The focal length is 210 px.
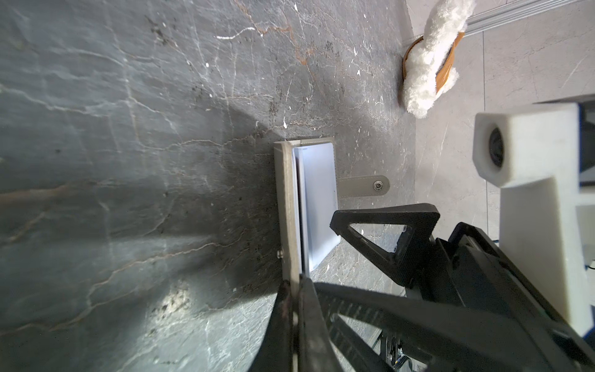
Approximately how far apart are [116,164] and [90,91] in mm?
25

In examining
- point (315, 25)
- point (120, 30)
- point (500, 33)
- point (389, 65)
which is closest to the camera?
point (120, 30)

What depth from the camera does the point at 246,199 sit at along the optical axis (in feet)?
0.424

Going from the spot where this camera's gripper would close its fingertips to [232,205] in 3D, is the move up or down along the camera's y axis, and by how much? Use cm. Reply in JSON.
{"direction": "up", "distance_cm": 3.5}

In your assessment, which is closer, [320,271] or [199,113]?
[199,113]

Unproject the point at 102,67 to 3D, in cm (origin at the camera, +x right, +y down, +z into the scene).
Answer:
(-7.2, -3.8, 7.7)

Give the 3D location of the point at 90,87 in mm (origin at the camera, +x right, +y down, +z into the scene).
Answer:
(-74, -30, 75)

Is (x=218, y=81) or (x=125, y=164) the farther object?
(x=218, y=81)

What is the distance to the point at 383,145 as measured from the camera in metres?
0.375

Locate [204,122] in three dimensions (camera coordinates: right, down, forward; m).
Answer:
(-0.048, -0.027, 0.109)

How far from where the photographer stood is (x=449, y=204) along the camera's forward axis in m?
0.655

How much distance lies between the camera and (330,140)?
0.214 meters

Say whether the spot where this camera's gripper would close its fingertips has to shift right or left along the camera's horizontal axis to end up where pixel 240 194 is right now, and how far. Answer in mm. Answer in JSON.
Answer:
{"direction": "left", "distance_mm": 34}

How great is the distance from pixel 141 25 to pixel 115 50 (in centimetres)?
1.6

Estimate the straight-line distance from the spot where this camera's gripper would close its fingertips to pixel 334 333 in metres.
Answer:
0.028

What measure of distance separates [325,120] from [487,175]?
0.441 ft

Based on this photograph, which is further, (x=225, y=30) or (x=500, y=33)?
(x=500, y=33)

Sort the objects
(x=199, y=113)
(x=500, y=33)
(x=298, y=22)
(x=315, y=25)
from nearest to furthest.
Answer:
(x=199, y=113)
(x=298, y=22)
(x=315, y=25)
(x=500, y=33)

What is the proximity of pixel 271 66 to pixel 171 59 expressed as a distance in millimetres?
69

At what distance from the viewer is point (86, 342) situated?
7.3 cm

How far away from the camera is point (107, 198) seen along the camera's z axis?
3.07 inches

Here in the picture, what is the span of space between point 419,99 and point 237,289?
1.568 feet

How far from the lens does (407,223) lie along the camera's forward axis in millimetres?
156

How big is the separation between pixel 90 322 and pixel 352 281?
0.247 m

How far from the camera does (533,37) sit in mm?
583

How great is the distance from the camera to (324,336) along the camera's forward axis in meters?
0.065

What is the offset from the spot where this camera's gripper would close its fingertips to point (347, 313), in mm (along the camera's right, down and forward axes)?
(23, 6, -2)
